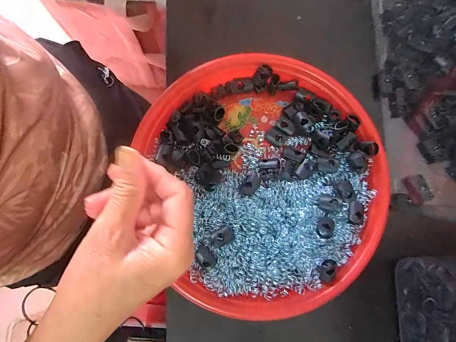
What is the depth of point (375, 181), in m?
0.25
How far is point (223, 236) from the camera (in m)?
0.24
